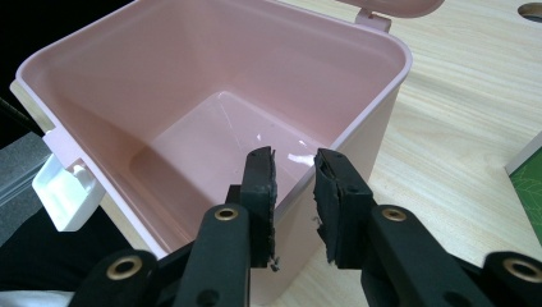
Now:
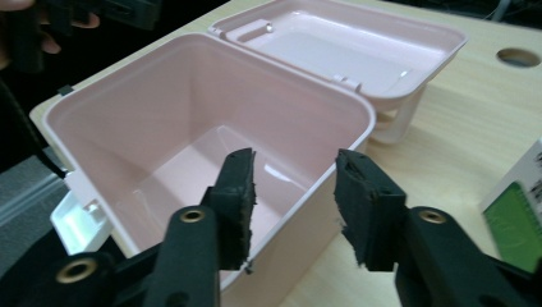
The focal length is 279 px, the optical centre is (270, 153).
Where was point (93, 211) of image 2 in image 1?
[79, 173]
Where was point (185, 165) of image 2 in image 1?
[184, 134]
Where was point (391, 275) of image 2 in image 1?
hidden
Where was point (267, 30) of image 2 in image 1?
out of view
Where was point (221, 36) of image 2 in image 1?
out of view
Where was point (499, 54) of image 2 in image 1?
[520, 10]
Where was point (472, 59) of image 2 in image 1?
[491, 16]
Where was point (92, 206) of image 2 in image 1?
[77, 167]
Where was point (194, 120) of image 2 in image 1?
[192, 85]
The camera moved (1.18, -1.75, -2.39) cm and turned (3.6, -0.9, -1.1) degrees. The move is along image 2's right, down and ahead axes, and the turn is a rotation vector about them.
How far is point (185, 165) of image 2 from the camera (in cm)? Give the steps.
In image 1: (184, 134)
Lens distortion: small
With the camera's turn undone = (184, 134) rotated by (-3.6, 0.9, 1.1) degrees = (189, 150)
Shift in y = 150 − 165 = -15 px
Pixels from centre = 150 − 153 = -3 px
Depth = (focal length × move down − pixels from centre × move ahead) / shift = (279 × (-1.75) − (-3) × (-2.39)) / (-15) = (-488.25 − 7.17) / (-15) = -495.42 / (-15) = 33.0 cm
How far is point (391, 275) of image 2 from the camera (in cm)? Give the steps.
In image 1: hidden, so can't triangulate
Depth ≈ 22.7 cm
